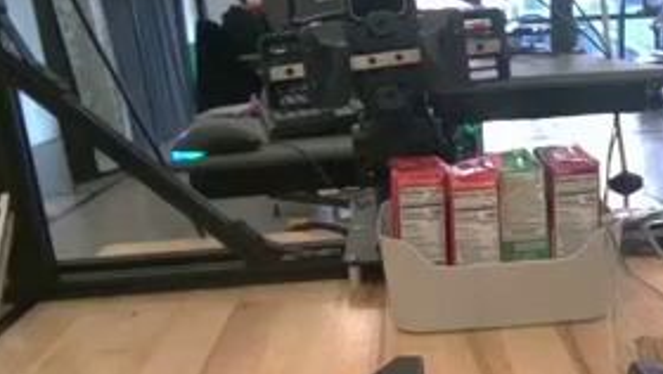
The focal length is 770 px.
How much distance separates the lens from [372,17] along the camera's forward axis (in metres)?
0.599

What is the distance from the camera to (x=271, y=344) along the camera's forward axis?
0.624m

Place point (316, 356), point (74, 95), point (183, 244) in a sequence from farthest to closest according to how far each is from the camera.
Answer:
1. point (183, 244)
2. point (74, 95)
3. point (316, 356)

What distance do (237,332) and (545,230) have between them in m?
0.269

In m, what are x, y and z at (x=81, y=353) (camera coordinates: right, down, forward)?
(-0.195, 0.135, 0.648)

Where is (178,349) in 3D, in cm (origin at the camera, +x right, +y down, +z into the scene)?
(-11.8, 13.1, 63.5)

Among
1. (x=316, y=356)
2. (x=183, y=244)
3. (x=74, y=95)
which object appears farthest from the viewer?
(x=183, y=244)

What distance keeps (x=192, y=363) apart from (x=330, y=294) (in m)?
0.158

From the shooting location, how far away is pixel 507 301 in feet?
1.950

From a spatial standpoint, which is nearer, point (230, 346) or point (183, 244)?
point (230, 346)

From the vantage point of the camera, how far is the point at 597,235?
0.578 metres

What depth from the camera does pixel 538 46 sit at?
63.17 inches

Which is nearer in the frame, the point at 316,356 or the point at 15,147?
the point at 316,356

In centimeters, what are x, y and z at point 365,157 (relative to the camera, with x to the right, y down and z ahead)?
(3.5, -2.7, 73.4)

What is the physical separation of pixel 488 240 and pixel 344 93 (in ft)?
0.532

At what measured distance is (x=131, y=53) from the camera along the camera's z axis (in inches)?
208.00

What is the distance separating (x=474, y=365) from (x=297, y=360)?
0.136 m

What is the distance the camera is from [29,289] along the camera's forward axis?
2.576ft

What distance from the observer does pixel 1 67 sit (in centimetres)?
74.7

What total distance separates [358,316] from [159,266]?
24.7cm

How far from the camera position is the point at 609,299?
590 millimetres

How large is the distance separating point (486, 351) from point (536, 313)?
0.198 feet

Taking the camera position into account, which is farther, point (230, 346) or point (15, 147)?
point (15, 147)
